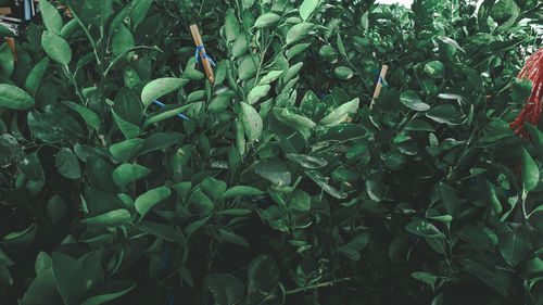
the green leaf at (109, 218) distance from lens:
63 cm
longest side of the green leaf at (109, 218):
7 cm
